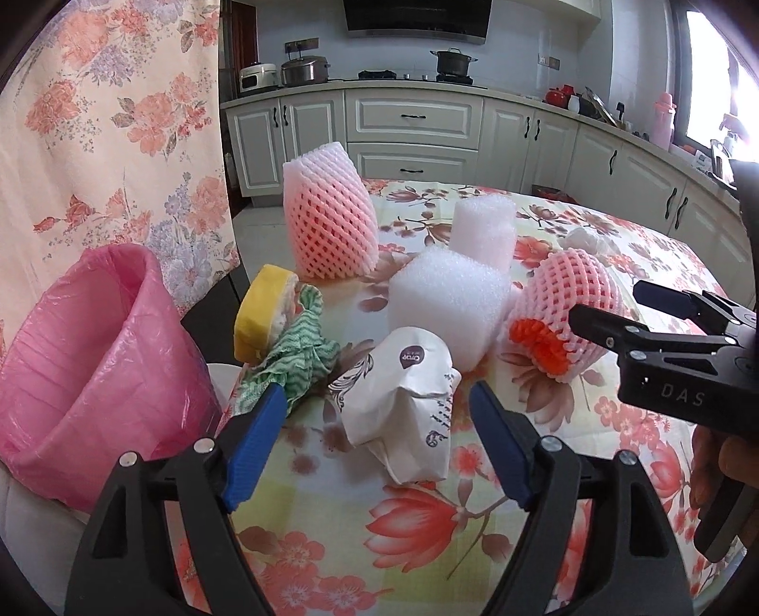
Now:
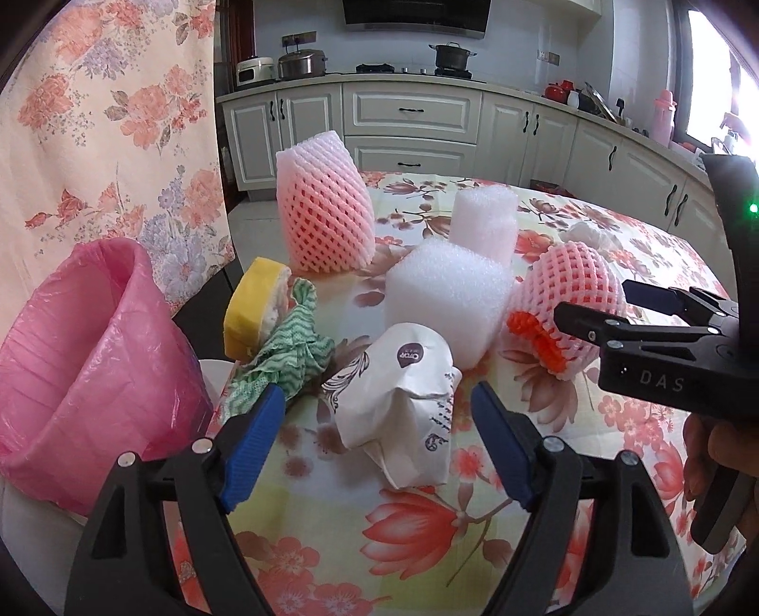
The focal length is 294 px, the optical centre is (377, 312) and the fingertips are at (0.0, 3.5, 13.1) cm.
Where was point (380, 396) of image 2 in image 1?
[383, 395]
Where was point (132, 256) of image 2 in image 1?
[142, 261]
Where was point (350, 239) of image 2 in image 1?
[355, 247]
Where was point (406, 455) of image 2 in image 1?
[408, 452]
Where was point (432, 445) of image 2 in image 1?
[433, 441]
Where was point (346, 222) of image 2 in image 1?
[350, 231]
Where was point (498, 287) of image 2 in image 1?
[495, 293]
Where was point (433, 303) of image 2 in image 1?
[433, 309]
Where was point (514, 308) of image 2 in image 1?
[518, 315]
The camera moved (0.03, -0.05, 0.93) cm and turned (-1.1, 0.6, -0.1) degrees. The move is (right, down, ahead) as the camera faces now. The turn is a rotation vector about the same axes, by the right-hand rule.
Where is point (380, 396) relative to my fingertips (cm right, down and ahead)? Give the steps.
Match in image 1: (383, 395)
Lens distortion: small
Corrected for the turn = (383, 395) rotated by (1.1, -0.6, 0.1) degrees = (380, 389)
Disparity in y = 389 − 396 = -7 px, too small to triangulate
Depth ≈ 12.6 cm
Right of the camera = (x − centre x) × depth / focal length = (380 − 377) × 12.6 / 294 = 0.1 cm
Down from the camera = (y − centre y) × depth / focal length = (396 − 312) × 12.6 / 294 = 3.6 cm
From the fingertips = (right, down, depth) − fingertips = (0.1, 3.6, 12.6) − (0.0, 3.5, 13.1) = (0.1, 0.1, -0.5) cm
Between the fingers? yes
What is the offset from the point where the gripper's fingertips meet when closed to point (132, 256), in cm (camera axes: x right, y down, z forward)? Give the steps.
Match in image 1: (142, 261)
Lens distortion: too large to triangulate
Depth ≈ 17.8 cm
Right of the camera ≈ -20.6 cm
Down from the camera ≈ -4.7 cm
From the fingertips = (right, down, depth) − fingertips = (-20.6, -4.7, 17.8) − (0.0, 3.5, 13.1) = (-20.6, -8.2, 4.7) cm
Between the fingers? no
